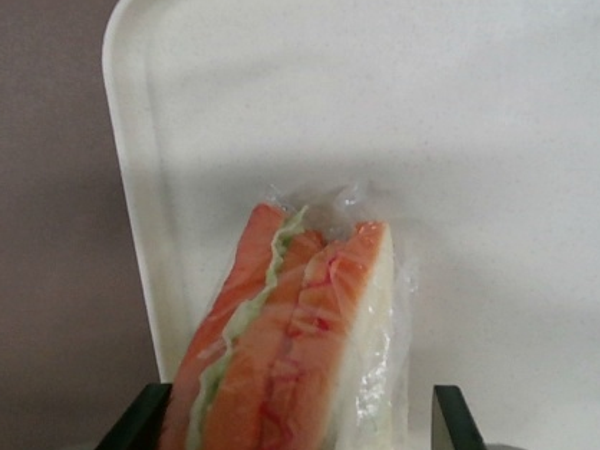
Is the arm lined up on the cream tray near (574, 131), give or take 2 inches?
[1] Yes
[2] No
2
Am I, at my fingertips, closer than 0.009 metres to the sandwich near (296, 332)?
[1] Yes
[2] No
2
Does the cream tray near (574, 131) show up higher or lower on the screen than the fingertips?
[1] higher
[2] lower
1
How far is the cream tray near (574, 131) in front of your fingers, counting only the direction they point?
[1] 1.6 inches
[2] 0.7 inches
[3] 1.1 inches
1
